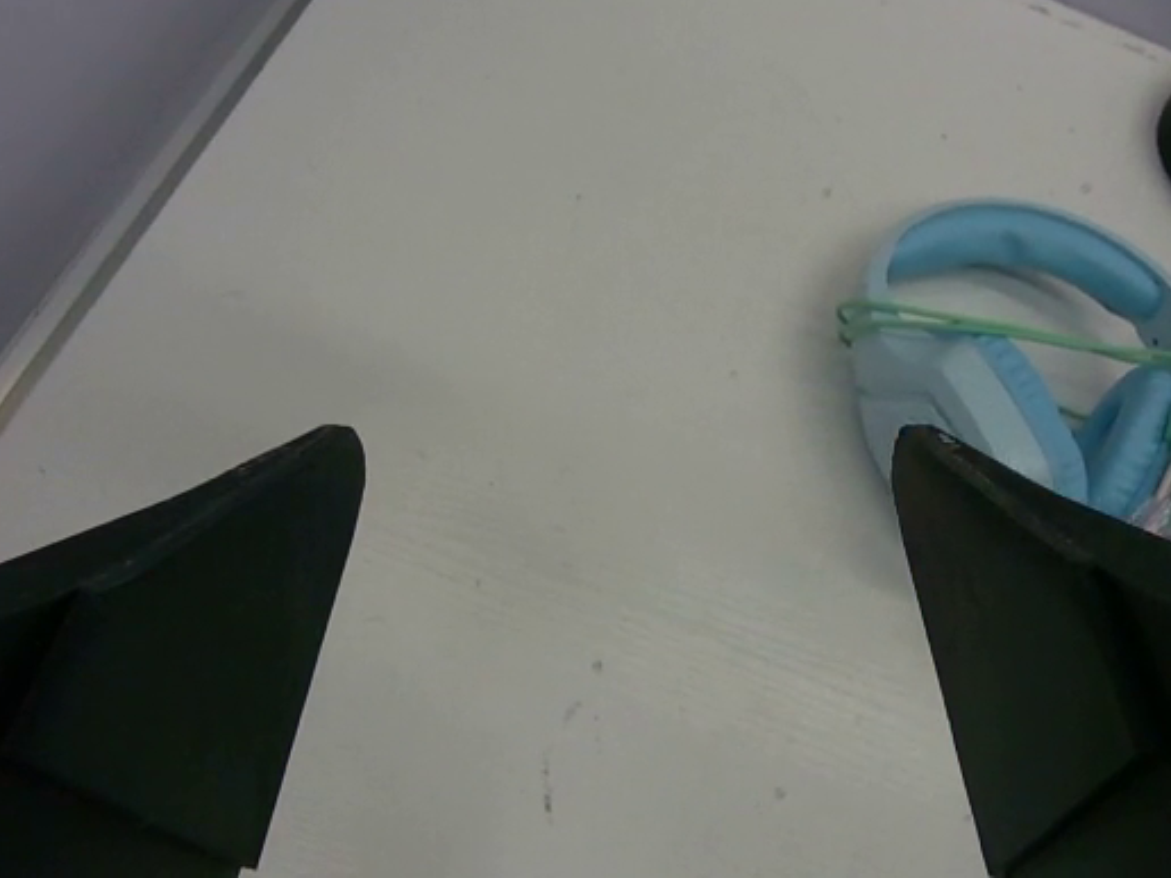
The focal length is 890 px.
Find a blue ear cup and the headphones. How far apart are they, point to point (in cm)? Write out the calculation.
Blue ear cup: at (1124, 434), depth ≈ 38.5 cm
Headphones: at (954, 377), depth ≈ 36.4 cm
Offset across the image ≈ 8.6 cm
Depth offset = 38.5 − 36.4 = 2.1 cm
Straight-line distance = √(offset across the image² + depth offset²) = √(8.6² + 2.1²) = 8.9 cm
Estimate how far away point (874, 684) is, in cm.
39.3
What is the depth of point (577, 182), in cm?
47.0
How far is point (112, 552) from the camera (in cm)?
9.2
